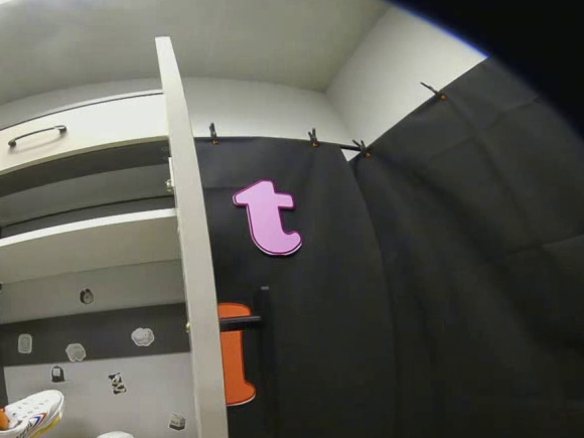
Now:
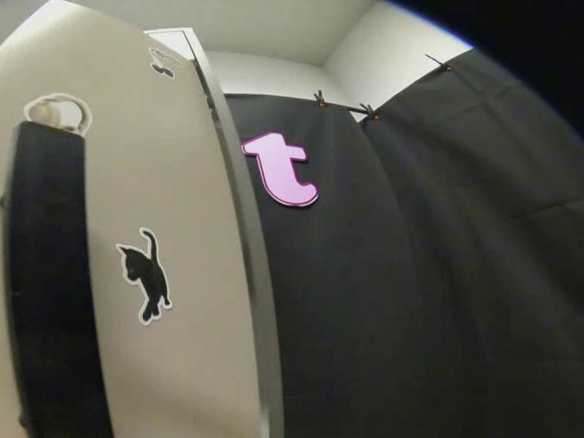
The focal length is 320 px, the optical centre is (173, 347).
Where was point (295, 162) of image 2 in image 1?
[282, 210]
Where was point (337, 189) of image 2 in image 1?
[321, 237]
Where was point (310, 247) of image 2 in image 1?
[290, 295]
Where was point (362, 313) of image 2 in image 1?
[335, 355]
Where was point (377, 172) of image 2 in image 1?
[361, 218]
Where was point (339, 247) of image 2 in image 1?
[318, 294]
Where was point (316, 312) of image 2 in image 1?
[292, 354]
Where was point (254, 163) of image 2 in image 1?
[242, 213]
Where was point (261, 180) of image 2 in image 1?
[248, 230]
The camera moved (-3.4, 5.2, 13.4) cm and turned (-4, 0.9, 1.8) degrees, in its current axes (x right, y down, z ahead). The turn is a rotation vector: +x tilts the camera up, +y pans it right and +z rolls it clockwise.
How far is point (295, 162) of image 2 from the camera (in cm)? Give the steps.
Match in image 1: (282, 210)
Lens distortion: too large to triangulate
Depth: about 75.7 cm
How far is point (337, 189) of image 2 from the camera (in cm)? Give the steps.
Match in image 1: (321, 237)
Lens distortion: too large to triangulate
Depth: about 75.4 cm
